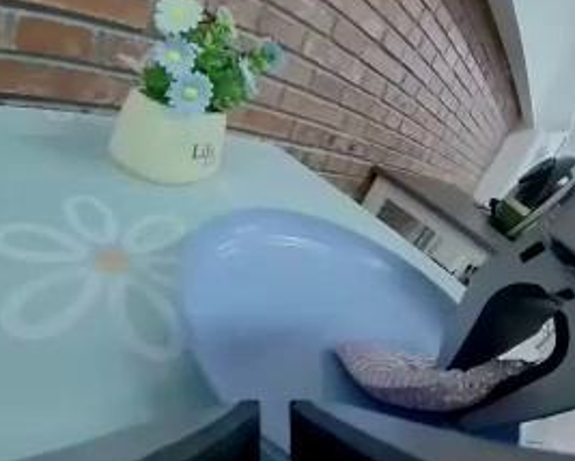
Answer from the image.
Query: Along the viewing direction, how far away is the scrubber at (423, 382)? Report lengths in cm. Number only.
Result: 15.2
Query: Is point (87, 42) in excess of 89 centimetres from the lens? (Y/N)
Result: N.
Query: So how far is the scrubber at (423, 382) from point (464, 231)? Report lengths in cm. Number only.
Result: 85.8
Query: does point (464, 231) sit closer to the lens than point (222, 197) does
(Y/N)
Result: N.
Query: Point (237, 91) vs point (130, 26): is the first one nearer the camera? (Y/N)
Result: Y.
